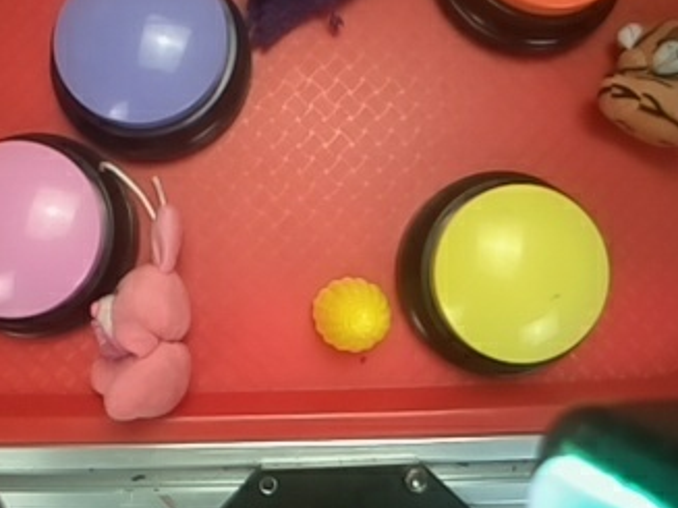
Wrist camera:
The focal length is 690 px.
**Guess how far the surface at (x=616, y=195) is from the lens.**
about 30.8 cm

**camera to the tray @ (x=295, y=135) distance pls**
about 29.8 cm

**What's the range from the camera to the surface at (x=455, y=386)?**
about 29.4 cm

